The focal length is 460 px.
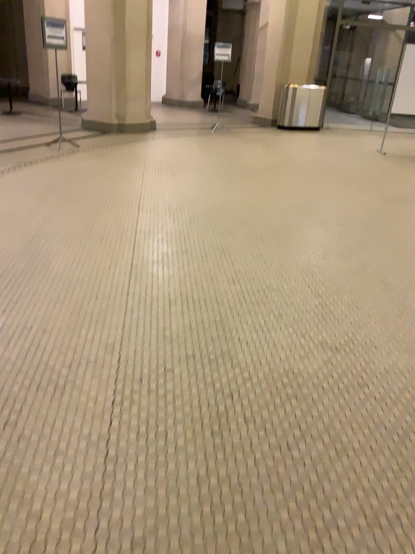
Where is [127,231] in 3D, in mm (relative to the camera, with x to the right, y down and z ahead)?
(-722, -359, 4191)

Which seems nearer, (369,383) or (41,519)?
(41,519)

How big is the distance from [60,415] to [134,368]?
0.45 meters

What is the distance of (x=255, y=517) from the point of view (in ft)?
5.33

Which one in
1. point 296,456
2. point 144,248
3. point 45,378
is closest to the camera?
point 296,456

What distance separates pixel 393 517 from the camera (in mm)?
1661

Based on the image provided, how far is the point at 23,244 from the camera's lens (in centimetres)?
376

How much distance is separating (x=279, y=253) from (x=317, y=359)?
155 centimetres

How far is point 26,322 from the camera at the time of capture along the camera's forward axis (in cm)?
269

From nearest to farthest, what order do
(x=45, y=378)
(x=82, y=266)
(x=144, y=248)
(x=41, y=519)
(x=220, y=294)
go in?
(x=41, y=519)
(x=45, y=378)
(x=220, y=294)
(x=82, y=266)
(x=144, y=248)

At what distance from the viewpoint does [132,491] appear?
1.69m

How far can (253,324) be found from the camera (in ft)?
9.31

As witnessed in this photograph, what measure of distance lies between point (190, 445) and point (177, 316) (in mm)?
1064

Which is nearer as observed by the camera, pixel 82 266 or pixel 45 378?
pixel 45 378

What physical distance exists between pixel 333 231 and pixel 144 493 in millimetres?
3469

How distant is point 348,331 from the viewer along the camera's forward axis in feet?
9.34

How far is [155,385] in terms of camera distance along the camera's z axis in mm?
2242

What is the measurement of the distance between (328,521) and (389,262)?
2.78m

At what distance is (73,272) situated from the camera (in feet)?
11.0

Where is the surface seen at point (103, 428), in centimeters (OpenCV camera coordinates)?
(-44, 67, 196)

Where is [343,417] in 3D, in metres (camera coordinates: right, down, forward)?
(0.63, 0.68, 2.12)

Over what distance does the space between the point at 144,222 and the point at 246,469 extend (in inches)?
118
